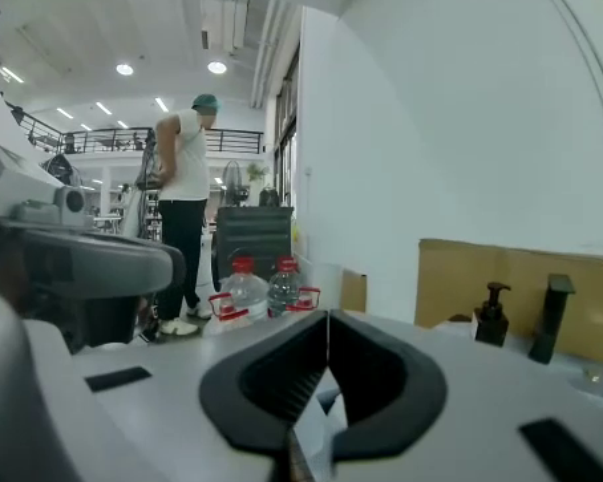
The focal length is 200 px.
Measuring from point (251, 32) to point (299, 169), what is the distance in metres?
4.049

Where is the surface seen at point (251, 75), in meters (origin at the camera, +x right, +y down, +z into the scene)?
(-1.503, -4.443, 4.327)

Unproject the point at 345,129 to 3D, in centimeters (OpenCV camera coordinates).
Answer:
(26.4, -68.5, 108.5)

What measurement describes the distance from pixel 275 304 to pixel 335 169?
0.934 m

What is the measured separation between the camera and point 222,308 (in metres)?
0.802

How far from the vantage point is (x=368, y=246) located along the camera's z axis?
96.7cm

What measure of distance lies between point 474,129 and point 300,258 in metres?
1.196

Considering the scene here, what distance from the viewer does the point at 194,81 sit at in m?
4.179

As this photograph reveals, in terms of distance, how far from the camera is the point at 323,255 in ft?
5.083

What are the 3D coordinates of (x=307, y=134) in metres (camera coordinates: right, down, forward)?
(0.042, -1.050, 1.808)

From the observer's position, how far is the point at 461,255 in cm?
46.9

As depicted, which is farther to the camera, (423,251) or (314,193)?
(314,193)

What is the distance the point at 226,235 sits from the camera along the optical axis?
1.217 metres

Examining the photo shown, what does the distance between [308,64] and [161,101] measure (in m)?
5.097

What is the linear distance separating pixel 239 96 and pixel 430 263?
21.107 feet

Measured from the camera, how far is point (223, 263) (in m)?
1.225

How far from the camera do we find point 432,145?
53.8 centimetres

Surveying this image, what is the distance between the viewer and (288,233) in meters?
1.320

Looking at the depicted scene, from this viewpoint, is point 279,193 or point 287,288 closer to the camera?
point 287,288

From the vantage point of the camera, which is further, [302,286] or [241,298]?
[302,286]

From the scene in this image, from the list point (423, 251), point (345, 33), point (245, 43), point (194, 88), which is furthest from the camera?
point (194, 88)

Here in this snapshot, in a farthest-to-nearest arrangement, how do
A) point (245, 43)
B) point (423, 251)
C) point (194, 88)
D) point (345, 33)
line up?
point (194, 88)
point (245, 43)
point (345, 33)
point (423, 251)

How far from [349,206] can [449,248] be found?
66.7cm
